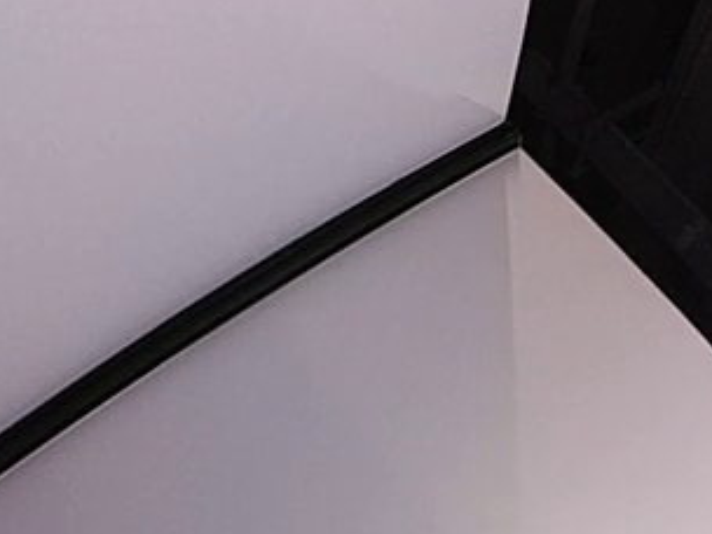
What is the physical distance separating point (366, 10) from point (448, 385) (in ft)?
1.359

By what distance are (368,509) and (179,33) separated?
50.9 cm

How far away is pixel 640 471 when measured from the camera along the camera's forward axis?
0.810m

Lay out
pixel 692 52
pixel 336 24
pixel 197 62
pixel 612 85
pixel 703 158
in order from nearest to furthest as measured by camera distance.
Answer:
pixel 197 62
pixel 336 24
pixel 692 52
pixel 703 158
pixel 612 85

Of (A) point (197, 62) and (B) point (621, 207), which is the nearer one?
(A) point (197, 62)

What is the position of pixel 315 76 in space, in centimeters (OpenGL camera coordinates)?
(-4.2, 18.6, -77.4)

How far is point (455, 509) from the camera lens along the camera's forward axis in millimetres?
813

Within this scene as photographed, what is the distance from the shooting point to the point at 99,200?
71.9cm

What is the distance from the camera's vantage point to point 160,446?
0.878 metres

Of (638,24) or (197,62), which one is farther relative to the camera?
(638,24)

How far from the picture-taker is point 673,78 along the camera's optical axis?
9.339 feet

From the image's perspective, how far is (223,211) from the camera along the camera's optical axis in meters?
0.851

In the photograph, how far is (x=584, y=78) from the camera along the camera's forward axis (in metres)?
3.231

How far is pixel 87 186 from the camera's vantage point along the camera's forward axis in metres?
0.696

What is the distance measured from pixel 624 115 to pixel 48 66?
3.045m

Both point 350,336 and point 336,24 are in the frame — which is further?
point 350,336

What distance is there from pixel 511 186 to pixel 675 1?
8.271 feet

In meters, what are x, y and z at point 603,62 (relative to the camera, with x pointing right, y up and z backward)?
(1.008, 0.880, -3.201)

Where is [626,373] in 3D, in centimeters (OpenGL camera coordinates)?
(30.6, -11.7, -86.9)

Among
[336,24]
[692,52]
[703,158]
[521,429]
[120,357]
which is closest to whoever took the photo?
[336,24]

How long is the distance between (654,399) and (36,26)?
0.722 m

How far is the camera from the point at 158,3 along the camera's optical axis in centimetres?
59.6

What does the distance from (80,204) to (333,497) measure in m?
0.399
